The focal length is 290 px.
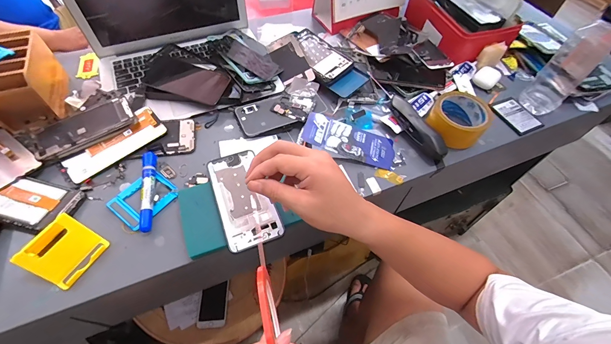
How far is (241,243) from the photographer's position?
38.9cm

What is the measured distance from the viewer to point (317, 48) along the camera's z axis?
61.9cm

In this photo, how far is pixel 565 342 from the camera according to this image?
270 mm

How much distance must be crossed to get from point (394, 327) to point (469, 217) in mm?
638

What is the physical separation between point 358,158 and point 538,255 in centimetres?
114.2

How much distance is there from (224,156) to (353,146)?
22.0 cm

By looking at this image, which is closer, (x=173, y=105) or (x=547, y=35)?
(x=173, y=105)

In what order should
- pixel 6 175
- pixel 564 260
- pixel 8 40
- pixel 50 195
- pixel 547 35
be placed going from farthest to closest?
pixel 564 260
pixel 547 35
pixel 6 175
pixel 8 40
pixel 50 195

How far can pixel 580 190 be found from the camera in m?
1.345

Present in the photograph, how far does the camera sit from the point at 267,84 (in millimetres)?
578

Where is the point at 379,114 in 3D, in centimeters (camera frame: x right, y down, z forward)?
(14.4, -11.1, 56.9)

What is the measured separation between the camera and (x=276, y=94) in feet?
1.878

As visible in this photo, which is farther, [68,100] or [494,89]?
[494,89]

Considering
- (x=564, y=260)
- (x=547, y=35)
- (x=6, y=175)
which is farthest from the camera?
(x=564, y=260)

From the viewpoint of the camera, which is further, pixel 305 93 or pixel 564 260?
pixel 564 260

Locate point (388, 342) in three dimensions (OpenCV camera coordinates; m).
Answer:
(0.156, 0.319, 0.548)

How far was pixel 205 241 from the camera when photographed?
0.401 metres

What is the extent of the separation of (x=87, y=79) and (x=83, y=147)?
0.193 meters

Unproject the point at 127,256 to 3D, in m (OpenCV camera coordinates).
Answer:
(-0.244, 0.116, 0.401)

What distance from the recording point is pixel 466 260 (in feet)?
1.308

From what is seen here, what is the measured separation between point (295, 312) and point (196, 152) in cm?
75.7

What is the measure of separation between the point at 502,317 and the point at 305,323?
806 millimetres

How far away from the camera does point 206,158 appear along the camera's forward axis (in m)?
0.491
